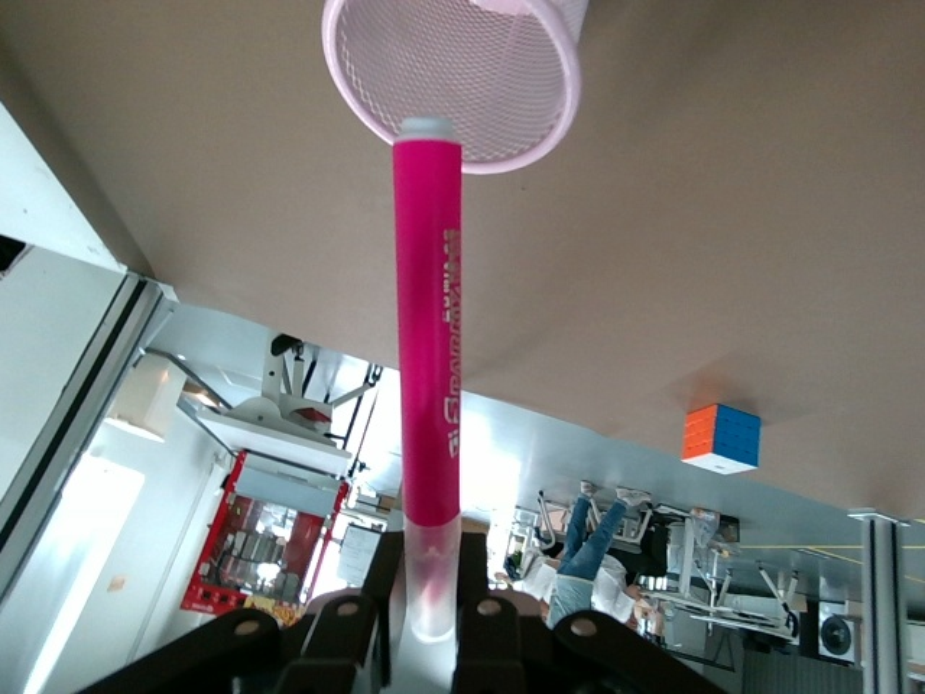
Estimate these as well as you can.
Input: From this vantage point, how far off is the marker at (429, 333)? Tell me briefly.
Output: The camera is separated from the marker at (429, 333) by 12.0 centimeters.
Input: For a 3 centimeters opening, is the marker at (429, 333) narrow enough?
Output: yep
